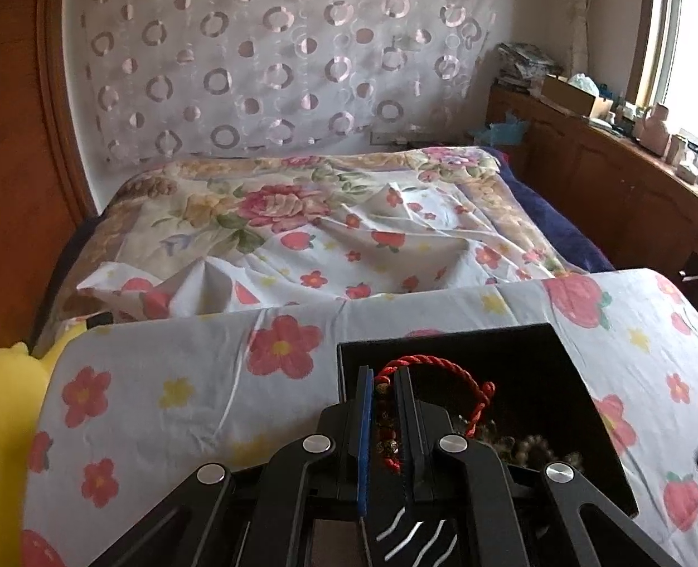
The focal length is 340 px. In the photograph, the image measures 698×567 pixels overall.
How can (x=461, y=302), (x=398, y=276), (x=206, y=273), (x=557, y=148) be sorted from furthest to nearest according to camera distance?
(x=557, y=148) → (x=398, y=276) → (x=206, y=273) → (x=461, y=302)

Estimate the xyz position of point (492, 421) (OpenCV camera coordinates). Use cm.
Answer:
(8.0, 7.9, 17.1)

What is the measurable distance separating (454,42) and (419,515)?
209.0cm

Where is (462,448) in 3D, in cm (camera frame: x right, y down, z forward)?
(2.7, 4.0, 7.4)

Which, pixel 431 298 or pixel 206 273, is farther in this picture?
pixel 206 273

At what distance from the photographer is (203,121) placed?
1584 millimetres

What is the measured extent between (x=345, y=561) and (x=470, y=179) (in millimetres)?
1114

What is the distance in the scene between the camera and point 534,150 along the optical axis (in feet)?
5.014

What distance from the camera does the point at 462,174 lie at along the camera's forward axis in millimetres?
1075

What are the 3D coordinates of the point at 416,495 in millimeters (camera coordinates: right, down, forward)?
(14, 46, 64)

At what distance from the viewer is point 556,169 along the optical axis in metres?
1.415

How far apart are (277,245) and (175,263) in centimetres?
24.4

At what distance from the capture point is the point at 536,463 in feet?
0.495

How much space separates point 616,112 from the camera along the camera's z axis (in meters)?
1.178

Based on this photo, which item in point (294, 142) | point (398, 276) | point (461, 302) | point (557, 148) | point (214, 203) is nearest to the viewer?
point (461, 302)

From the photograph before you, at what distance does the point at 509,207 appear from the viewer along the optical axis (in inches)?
36.98

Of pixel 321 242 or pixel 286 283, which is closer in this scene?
pixel 286 283

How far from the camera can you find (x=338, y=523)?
149 mm

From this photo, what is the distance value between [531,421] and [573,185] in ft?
5.205

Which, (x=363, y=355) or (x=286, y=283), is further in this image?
(x=286, y=283)

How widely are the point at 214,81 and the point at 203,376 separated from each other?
1767mm

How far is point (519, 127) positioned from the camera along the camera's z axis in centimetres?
151.5

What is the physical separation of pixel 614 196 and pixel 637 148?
0.272 metres
